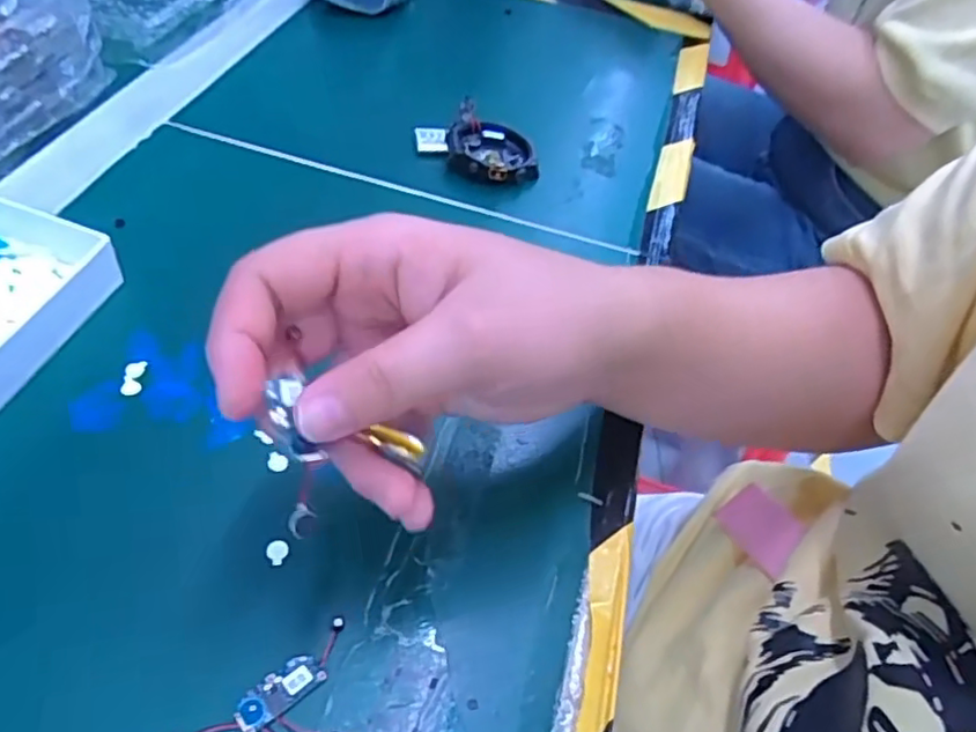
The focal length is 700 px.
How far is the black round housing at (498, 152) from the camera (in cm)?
41.6
